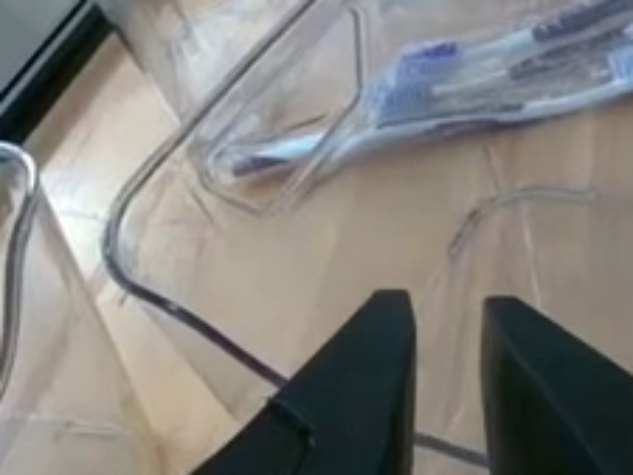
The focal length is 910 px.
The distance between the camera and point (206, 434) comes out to 29 centimetres.
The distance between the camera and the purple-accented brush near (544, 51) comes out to 36 centimetres.
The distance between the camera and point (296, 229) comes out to 35 centimetres.
